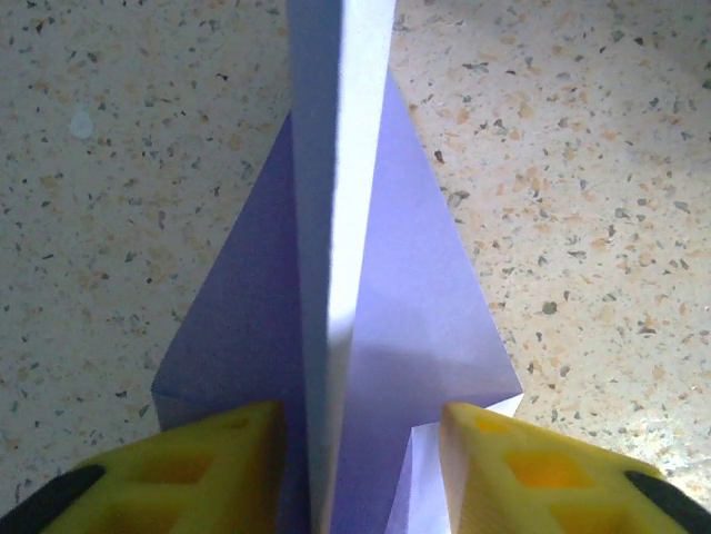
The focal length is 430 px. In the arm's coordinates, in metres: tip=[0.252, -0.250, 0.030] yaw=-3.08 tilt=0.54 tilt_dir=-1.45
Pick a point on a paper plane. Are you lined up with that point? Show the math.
Paper plane: pixel (388, 312)
Where the gripper would land: (362, 418)
Error right in the image ≈ 0.005 m
Error up in the image ≈ 0.024 m
Image right, in the arm's axes = (cos(yaw), sin(yaw)) = (cos(-3.08), sin(-3.08)) = (-0.998, -0.062)
Image up, in the arm's axes = (-sin(yaw), cos(yaw)) = (0.062, -0.998)
Move = error right × image right + error up × image up = 0.005 × (-0.998, -0.062) + 0.024 × (0.062, -0.998) = (-0.004, -0.024) m
Target = tip + move = (0.252, -0.250) + (-0.004, -0.024) = (0.248, -0.274) m
Distance to move = √((-0.004)² + (-0.024)²) = 0.024 m
Lined up (within 0.02 m)? 0.024 ≥ 0.02, so no
